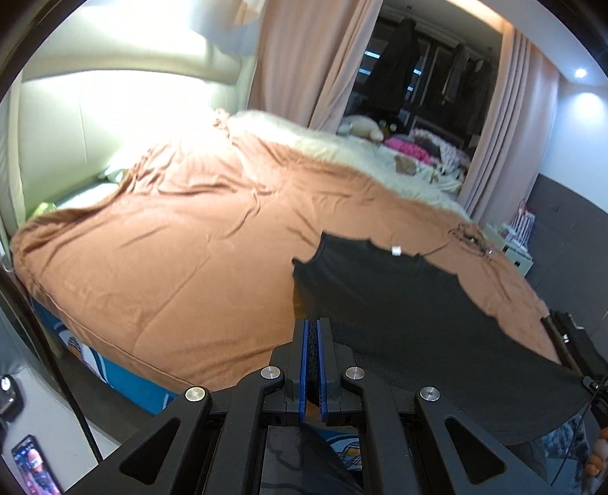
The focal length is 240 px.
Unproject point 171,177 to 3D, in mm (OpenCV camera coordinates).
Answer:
(-389, -209, 609)

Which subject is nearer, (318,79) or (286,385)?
(286,385)

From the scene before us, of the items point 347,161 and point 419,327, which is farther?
point 347,161

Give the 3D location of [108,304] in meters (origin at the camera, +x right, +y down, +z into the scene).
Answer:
(-0.285, 0.077, 0.256)

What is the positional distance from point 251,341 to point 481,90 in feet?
8.16

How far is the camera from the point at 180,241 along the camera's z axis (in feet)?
1.44

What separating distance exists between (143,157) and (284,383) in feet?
2.58

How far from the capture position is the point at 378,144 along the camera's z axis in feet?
5.55

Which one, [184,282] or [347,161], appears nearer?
[184,282]

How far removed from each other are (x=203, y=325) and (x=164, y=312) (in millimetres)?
63

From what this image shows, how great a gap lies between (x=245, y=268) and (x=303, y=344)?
0.34m

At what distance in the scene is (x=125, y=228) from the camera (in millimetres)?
416

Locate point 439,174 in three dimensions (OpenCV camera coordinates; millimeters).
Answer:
(1080, -603, 1654)

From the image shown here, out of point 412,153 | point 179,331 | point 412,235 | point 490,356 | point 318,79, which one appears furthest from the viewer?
point 412,153

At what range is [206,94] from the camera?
1.10 metres

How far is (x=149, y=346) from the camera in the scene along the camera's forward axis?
0.24m

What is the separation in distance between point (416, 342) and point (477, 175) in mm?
1772

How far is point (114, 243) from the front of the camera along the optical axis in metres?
0.37

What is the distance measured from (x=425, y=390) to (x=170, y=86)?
4.095 ft

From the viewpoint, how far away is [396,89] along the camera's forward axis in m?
1.75

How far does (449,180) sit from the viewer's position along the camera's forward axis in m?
1.65

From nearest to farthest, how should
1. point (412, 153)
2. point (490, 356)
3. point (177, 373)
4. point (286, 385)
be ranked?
1. point (286, 385)
2. point (177, 373)
3. point (490, 356)
4. point (412, 153)

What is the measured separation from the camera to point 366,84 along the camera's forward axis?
6.125 ft
